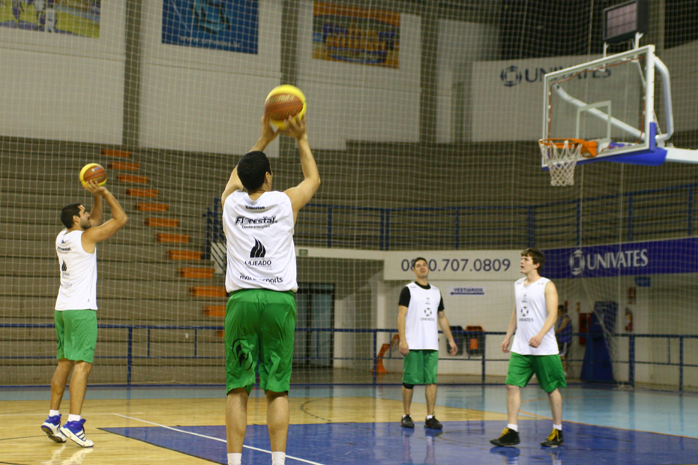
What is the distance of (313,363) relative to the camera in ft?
69.9

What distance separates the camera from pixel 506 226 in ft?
64.1

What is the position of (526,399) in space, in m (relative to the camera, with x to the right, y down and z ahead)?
(2.86, 2.69, 13.22)

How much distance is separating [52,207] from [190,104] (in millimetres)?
4264

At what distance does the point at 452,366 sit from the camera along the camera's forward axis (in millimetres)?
19405

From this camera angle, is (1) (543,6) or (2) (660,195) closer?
(2) (660,195)

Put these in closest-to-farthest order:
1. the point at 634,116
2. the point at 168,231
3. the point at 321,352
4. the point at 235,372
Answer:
the point at 235,372
the point at 634,116
the point at 168,231
the point at 321,352

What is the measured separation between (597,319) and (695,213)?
2995mm

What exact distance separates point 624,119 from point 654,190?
165 inches

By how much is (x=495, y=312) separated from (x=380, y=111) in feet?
19.8

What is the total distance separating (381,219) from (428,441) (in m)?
11.1

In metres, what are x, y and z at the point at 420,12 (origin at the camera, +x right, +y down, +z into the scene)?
(1.87, -5.80, 21.68)

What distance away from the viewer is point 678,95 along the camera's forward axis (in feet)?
65.0

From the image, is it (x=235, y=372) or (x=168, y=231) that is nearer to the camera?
(x=235, y=372)

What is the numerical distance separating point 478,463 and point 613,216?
12894 mm

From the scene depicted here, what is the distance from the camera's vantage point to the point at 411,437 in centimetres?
808

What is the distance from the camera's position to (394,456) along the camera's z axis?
6.80 metres

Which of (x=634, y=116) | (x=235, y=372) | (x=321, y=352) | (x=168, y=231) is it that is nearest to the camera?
(x=235, y=372)

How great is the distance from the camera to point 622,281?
17739 mm

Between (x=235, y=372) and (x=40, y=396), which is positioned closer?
(x=235, y=372)

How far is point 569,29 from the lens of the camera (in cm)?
2201

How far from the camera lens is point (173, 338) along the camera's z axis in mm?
16214

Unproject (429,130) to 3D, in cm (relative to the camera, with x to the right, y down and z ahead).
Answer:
(210, -265, 2137)
